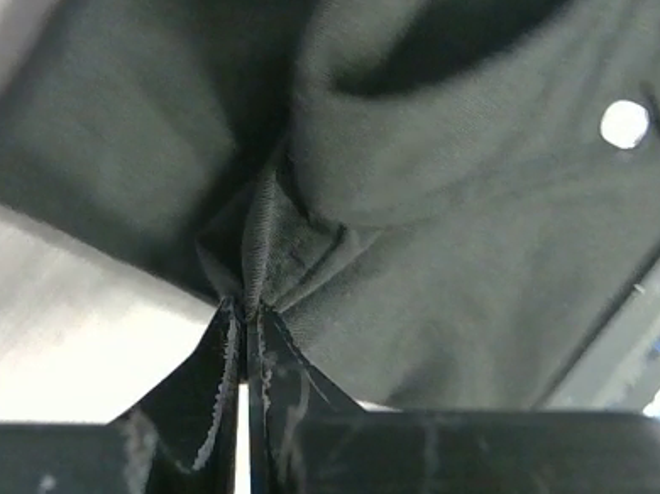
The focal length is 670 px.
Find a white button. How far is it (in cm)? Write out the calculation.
Location: (625, 124)
Opposite edges: (618, 146), (632, 102)
Span in pixels = sqrt((632 - 618)^2 + (146 - 102)^2) = 46 px
Actual span ≈ 1.7 cm
Distance from the camera = focal length * actual span / span in pixels = 670 * 1.7 / 46 = 24.8 cm
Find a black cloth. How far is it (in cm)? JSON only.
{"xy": [305, 102], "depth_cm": 15.7}
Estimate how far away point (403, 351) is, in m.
0.235
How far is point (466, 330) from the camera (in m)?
0.254
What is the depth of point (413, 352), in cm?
23.9
